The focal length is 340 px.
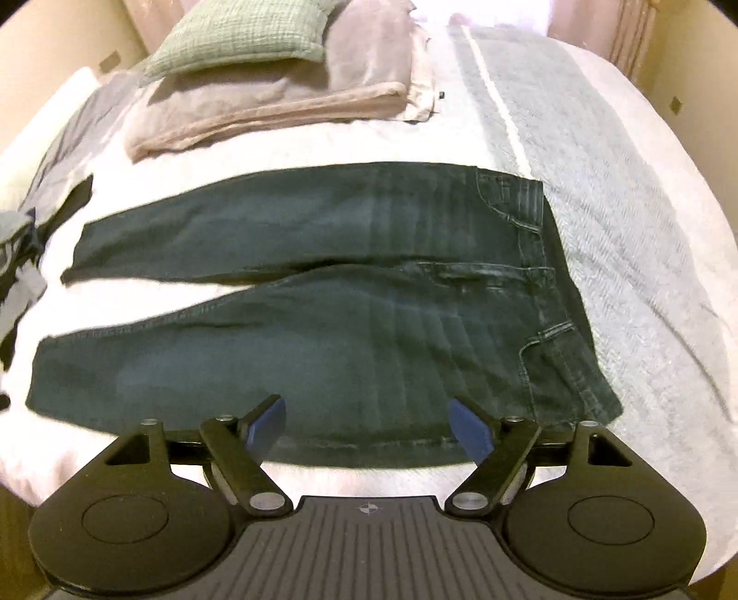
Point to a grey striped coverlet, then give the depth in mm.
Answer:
(600, 207), 460 mm

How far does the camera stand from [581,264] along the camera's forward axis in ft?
1.396

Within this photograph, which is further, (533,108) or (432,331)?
(533,108)

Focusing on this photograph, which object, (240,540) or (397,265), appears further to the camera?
(397,265)

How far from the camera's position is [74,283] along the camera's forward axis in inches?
21.07

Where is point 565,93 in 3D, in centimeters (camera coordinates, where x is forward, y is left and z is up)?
(59.2, -49.8, 55.4)

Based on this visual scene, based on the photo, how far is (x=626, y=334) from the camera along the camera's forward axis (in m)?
0.374

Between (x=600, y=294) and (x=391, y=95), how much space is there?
500mm

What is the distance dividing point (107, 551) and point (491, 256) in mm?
471

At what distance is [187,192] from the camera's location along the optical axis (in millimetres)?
563

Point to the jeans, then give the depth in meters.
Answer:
(369, 341), 0.394 meters

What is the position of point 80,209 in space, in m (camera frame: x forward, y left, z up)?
(0.627, 0.700, 0.286)

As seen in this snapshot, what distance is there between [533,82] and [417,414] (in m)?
0.822

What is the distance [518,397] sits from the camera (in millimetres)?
348

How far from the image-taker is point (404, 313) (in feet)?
1.312

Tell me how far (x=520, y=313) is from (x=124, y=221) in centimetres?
71.9

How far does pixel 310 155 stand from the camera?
57.7 cm

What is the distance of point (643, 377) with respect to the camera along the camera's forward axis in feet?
1.138

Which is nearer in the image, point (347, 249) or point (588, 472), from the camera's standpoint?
point (588, 472)
